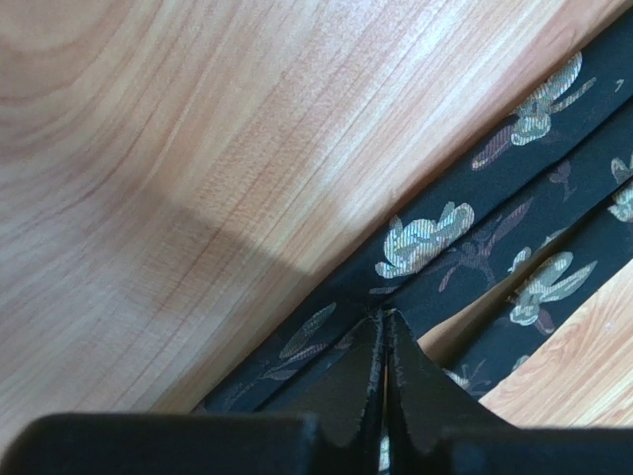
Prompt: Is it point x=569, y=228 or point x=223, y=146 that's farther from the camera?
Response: Point x=569, y=228.

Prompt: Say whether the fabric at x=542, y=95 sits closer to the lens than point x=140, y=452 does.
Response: Nope.

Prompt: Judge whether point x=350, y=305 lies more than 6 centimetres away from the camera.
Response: Yep.

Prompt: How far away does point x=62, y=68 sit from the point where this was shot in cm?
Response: 9.7 centimetres.

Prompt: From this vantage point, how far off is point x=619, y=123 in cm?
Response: 14.4 centimetres.

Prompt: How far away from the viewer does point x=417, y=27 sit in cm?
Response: 11.2 centimetres.

